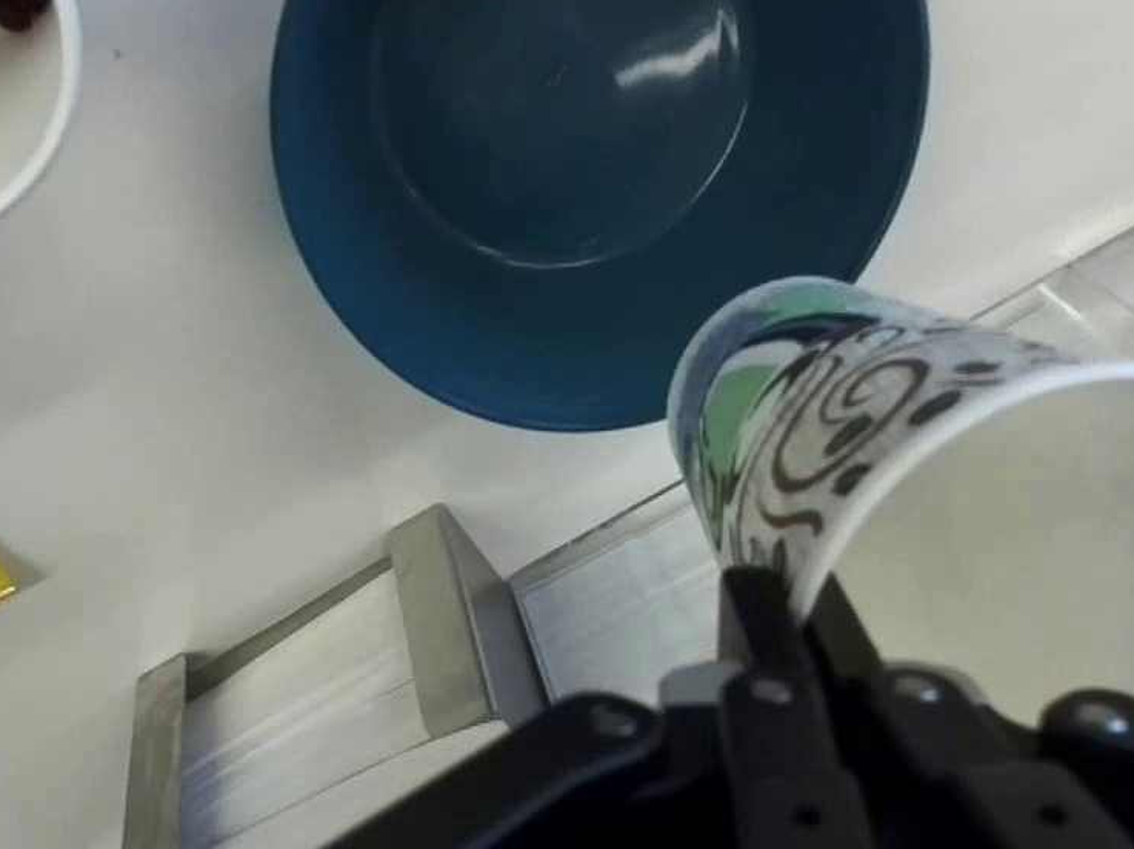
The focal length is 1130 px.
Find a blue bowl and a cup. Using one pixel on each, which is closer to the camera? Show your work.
Blue bowl: at (599, 120), depth ≈ 36.0 cm
Cup: at (1057, 512), depth ≈ 20.2 cm
Comparison: 20.2 < 36.0
Answer: cup
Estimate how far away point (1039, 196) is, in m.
0.422
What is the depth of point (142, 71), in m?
0.320
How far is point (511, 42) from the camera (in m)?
0.339
